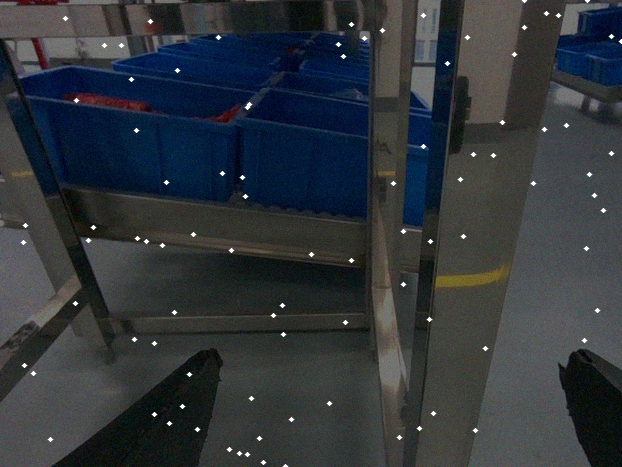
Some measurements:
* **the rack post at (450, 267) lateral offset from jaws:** 1.5 inches to the right.
